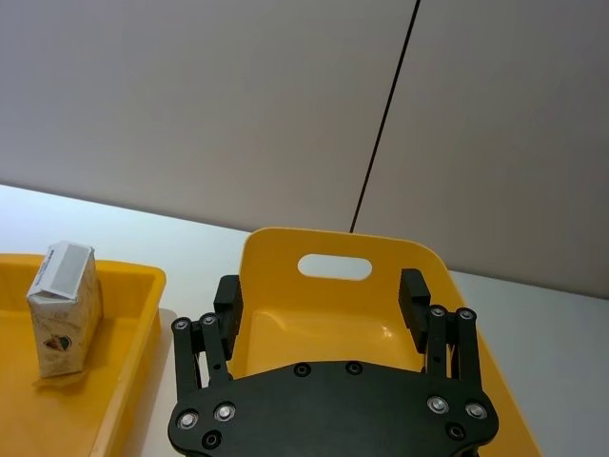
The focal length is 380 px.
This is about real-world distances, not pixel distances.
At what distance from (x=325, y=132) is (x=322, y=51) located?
0.306 feet

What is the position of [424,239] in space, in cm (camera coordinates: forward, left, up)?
(54.5, -17.3, -1.7)

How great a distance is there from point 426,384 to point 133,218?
49.4cm

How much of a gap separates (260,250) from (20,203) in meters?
0.362

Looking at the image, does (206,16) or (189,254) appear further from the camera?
(189,254)

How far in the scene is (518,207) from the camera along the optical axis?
49.7 centimetres

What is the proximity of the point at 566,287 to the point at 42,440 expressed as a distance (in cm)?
68.1

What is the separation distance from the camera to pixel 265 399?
0.112m

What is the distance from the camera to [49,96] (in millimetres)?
456

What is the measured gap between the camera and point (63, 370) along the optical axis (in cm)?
31.9

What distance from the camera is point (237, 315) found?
0.166m

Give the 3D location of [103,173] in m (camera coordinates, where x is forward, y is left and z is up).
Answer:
(0.518, 0.283, 0.075)

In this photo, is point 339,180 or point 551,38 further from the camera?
point 339,180

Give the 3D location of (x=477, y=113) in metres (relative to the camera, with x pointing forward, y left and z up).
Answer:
(0.425, -0.196, 0.130)

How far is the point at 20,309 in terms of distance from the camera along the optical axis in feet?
1.193

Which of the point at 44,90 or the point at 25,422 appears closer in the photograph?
the point at 25,422

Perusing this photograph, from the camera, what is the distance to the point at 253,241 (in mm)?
363

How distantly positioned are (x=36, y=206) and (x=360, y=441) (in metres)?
0.555

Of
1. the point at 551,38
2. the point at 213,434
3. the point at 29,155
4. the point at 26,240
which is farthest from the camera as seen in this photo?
the point at 29,155

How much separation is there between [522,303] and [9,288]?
63.1cm

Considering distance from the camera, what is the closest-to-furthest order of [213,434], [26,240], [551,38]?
[213,434], [551,38], [26,240]

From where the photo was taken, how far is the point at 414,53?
0.395 m

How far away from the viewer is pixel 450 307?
1.152ft
